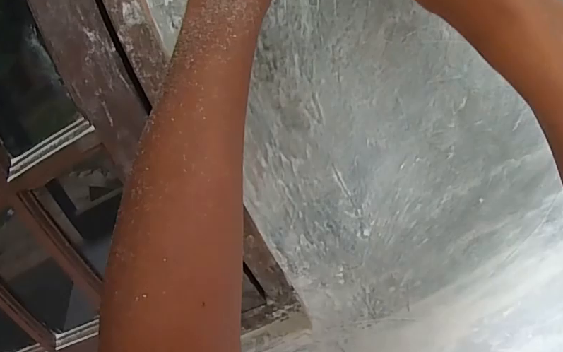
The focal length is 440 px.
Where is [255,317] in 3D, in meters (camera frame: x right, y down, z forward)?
(-0.038, 0.177, 0.532)

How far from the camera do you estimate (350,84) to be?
0.353m

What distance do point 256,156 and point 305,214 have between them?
81 millimetres

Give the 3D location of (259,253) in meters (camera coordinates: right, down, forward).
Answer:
(-0.026, 0.084, 0.473)

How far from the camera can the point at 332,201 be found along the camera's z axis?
41.4 centimetres

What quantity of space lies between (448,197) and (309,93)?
0.651ft

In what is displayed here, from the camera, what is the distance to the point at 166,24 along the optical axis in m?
0.302

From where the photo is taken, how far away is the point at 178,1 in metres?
0.294

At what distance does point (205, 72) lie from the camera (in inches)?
8.83

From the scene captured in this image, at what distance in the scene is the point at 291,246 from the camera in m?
0.438

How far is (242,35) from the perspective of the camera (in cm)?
24.1

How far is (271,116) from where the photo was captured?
1.174ft

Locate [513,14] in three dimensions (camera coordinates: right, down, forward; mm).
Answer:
(96, -72, 159)

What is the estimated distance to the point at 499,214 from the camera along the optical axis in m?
0.465
